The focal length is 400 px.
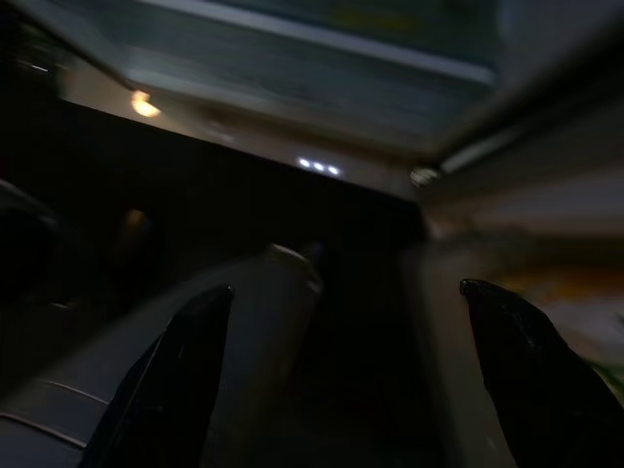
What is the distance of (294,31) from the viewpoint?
1.245 ft

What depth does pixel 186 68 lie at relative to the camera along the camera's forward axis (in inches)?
22.74

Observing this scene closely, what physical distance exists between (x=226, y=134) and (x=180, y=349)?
2.229 feet

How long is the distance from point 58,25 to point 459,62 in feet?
1.558

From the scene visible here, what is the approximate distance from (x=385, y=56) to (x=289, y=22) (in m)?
0.098

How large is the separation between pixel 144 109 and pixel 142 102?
1.2 cm

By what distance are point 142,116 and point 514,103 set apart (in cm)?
62.9

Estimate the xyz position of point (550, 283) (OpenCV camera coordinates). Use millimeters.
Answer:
(129, 29, 212)

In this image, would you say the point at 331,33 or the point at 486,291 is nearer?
the point at 486,291

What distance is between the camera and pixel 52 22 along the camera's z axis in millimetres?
475

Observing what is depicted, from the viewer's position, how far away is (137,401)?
0.069m

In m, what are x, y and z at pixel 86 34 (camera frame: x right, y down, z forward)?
(-0.299, -0.258, 0.518)

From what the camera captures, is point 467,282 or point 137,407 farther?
point 467,282

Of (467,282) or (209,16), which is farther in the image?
(209,16)

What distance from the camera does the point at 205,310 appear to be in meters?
0.093

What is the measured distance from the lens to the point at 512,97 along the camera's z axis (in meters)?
0.356

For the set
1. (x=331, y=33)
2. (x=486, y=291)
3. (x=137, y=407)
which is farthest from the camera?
(x=331, y=33)

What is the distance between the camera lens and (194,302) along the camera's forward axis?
96 mm

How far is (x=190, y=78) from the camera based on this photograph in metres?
0.615

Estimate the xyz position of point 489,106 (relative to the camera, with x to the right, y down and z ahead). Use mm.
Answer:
(175, -121, 387)

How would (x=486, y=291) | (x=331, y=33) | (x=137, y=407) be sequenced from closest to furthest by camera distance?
(x=137, y=407) → (x=486, y=291) → (x=331, y=33)

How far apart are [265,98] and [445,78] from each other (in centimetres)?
30.7

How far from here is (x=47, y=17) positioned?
1.530 feet
